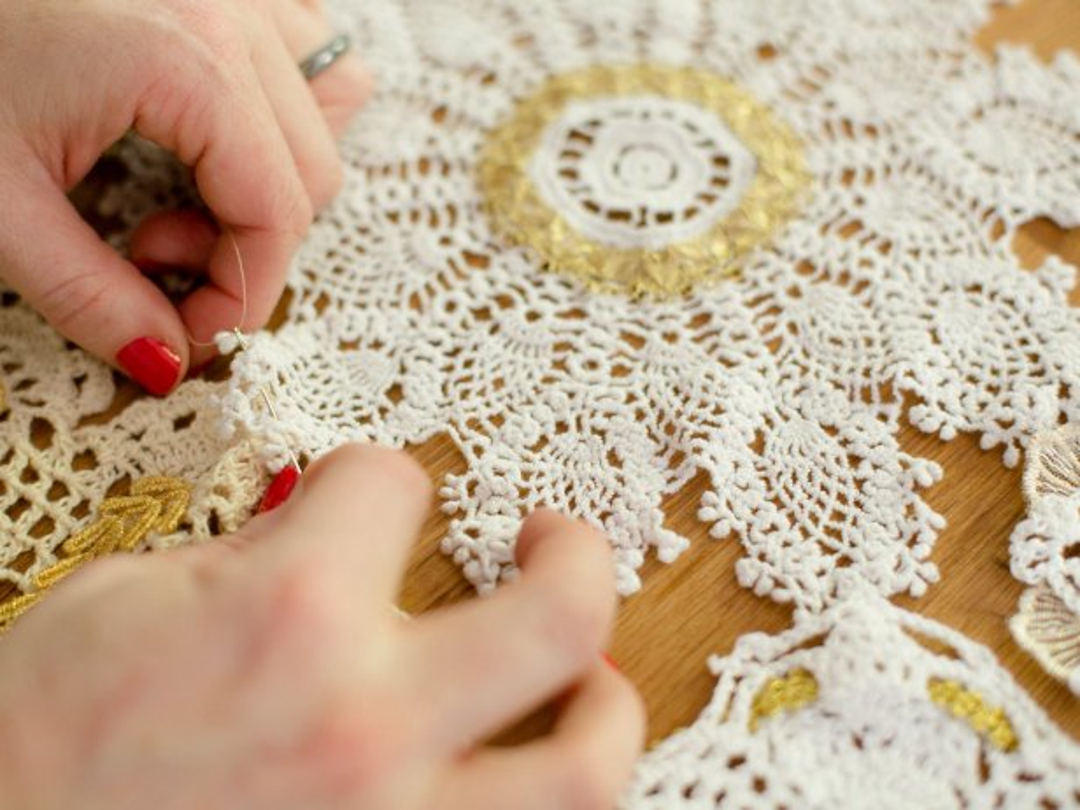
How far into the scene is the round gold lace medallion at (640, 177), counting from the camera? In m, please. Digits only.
0.359
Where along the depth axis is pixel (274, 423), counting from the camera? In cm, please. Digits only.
31.4
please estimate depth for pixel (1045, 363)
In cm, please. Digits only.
32.5
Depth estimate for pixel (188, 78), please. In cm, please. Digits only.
31.4
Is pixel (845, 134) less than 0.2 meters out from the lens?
No
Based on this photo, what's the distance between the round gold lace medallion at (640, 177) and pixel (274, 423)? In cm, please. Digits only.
10.5
